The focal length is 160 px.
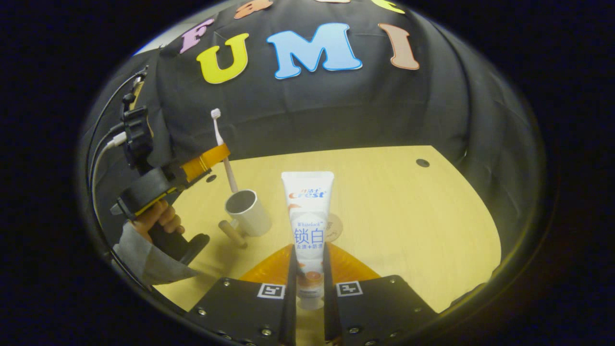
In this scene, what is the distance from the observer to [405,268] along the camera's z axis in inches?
7.31

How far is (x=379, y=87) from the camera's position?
46.2 cm

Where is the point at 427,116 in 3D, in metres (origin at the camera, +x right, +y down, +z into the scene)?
(0.535, -0.314, 0.483)

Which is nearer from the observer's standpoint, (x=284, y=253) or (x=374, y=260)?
(x=284, y=253)

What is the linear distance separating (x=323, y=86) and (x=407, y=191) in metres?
0.518

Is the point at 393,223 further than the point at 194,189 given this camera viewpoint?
No

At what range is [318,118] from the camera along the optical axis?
0.597 m

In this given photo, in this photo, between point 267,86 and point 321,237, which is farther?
point 267,86

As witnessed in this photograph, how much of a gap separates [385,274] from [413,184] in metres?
0.288

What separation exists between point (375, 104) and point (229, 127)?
67.7cm

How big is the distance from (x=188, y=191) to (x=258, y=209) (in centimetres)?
45.3

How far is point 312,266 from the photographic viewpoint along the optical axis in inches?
4.89

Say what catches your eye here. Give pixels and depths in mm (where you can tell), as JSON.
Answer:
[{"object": "desk", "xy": [408, 216], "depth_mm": 281}, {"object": "toothbrush", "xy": [217, 130]}, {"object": "toothpaste", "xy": [308, 216], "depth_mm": 112}, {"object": "wooden handle", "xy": [233, 233], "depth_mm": 235}, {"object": "cup", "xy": [247, 212], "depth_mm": 253}]

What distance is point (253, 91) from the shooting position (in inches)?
21.51

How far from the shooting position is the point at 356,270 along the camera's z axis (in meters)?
0.088

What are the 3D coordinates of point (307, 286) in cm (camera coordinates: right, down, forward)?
(-0.1, 12.8, 12.2)

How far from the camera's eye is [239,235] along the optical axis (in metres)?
0.251

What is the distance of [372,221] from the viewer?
0.967 feet
